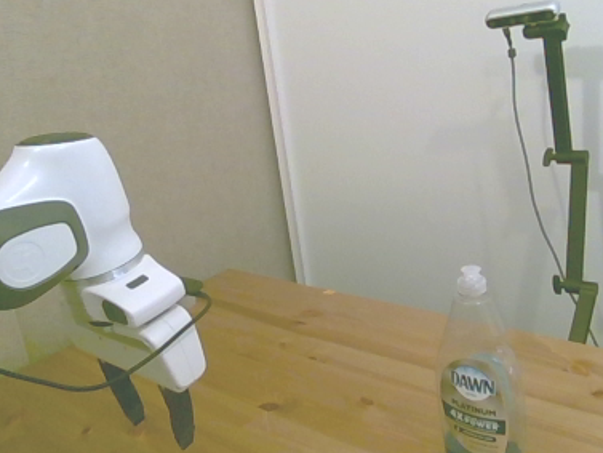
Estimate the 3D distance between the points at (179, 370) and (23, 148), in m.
0.249
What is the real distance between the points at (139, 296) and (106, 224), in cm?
7.4
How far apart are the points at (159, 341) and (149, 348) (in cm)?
3.7
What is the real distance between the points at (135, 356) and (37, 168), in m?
0.211
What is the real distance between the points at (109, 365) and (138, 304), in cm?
16.7
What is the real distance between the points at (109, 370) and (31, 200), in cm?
25.6
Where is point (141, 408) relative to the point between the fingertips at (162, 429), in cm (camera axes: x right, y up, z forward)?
-3.0, 1.5, 2.5
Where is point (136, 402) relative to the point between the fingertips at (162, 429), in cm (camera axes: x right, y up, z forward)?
-3.4, 2.4, 1.9
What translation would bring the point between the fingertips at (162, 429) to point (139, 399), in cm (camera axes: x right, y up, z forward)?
-3.2, 2.7, 2.2
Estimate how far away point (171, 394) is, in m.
0.637
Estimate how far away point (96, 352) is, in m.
0.689
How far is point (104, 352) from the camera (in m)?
0.675
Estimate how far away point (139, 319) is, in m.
0.572
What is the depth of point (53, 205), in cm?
54.0
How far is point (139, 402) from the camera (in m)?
0.727
